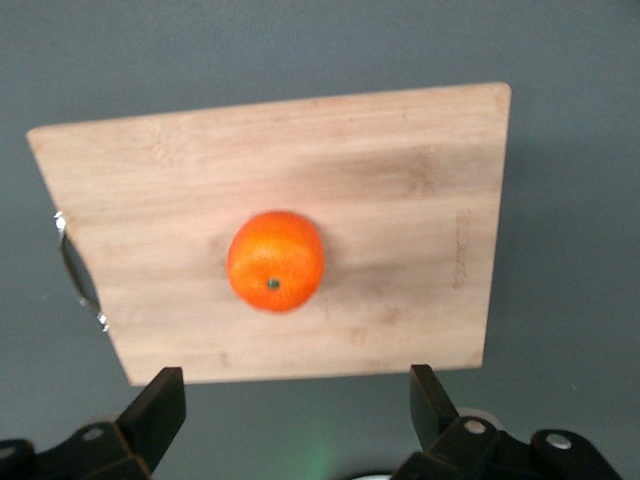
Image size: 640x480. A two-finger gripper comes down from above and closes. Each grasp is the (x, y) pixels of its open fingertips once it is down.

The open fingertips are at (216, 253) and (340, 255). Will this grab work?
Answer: Yes

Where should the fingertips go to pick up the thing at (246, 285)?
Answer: [[216, 241], [336, 273]]

